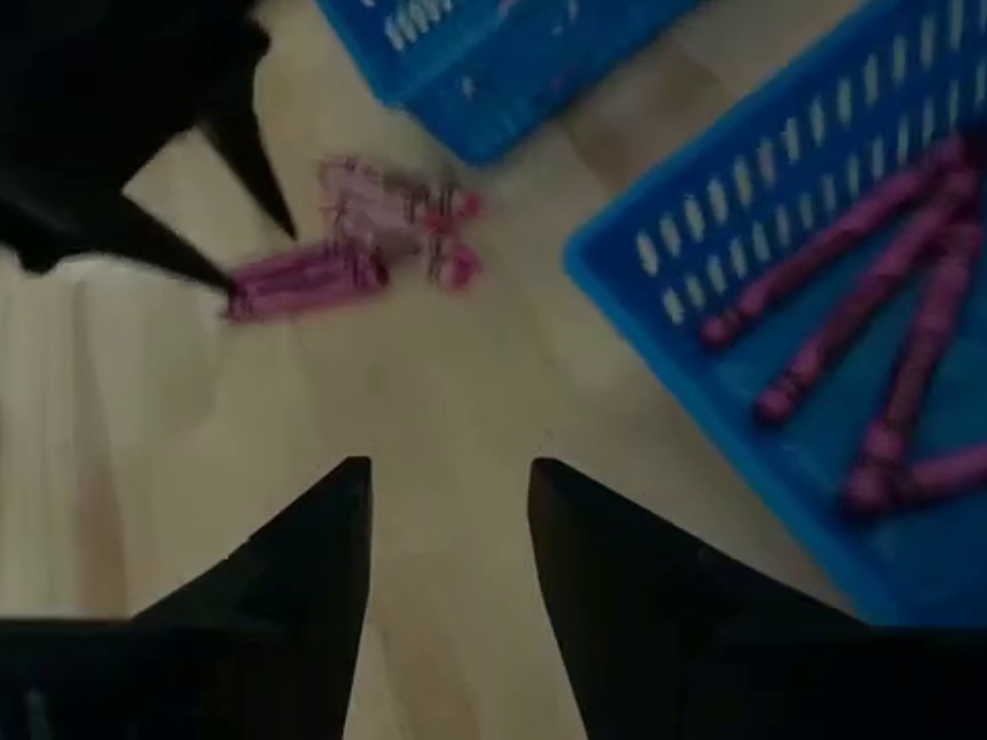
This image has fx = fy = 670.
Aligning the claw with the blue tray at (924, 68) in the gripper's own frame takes 12 cm to the right and 7 cm up.
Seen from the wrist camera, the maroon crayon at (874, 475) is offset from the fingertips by 10 cm to the right.
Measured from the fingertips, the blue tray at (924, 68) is 16 cm away.
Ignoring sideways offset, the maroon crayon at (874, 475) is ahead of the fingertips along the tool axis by 4 cm.
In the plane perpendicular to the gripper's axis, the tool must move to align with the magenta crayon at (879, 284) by 11 cm to the right and 2 cm up.
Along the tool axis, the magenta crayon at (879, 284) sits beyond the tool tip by 7 cm.
